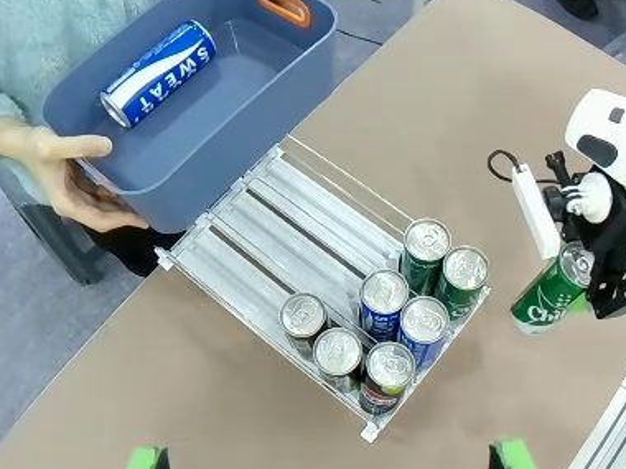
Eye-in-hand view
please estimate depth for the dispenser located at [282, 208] 82.8 centimeters
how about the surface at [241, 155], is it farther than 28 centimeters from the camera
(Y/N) Y
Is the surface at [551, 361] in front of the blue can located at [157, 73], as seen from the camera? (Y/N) N
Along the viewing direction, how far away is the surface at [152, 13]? 62.3 centimeters
